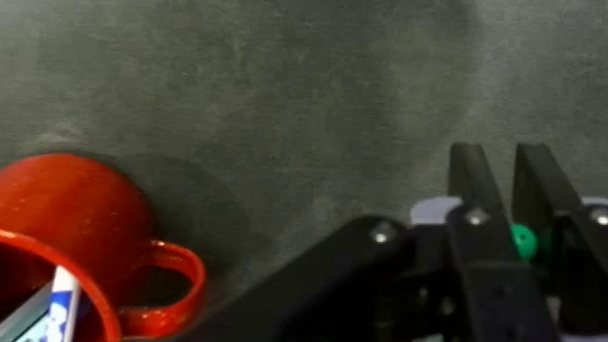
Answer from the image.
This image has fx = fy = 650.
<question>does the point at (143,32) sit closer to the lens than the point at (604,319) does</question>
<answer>Nope</answer>
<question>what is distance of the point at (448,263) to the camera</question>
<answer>11.5cm</answer>
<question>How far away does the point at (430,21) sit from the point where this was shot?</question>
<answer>27.6cm</answer>
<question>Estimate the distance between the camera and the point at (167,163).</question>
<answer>30.9cm</answer>
